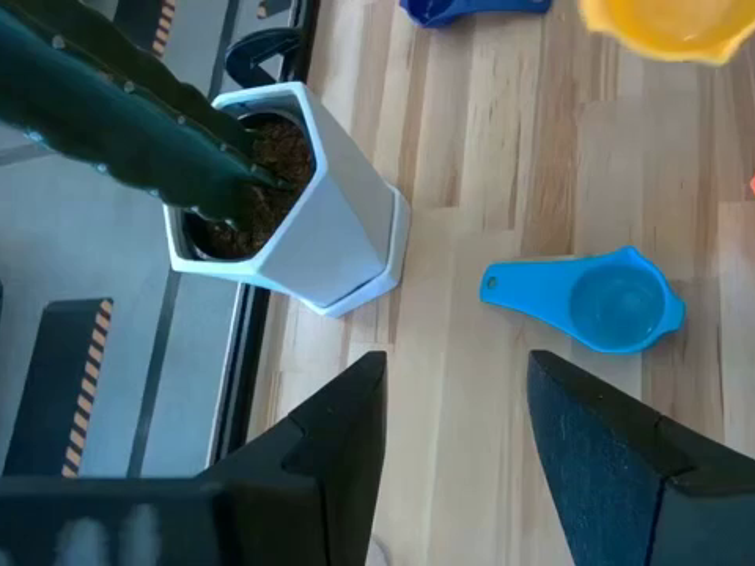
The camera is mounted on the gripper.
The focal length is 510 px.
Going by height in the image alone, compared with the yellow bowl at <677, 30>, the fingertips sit lower.
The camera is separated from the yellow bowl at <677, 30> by 20.3 cm.
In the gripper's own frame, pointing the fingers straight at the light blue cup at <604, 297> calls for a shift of 11.1 cm to the right and 6.4 cm down.
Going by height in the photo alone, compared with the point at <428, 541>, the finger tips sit higher.
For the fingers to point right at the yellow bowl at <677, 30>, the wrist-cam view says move up.
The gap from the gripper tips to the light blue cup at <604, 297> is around 24.8 cm.
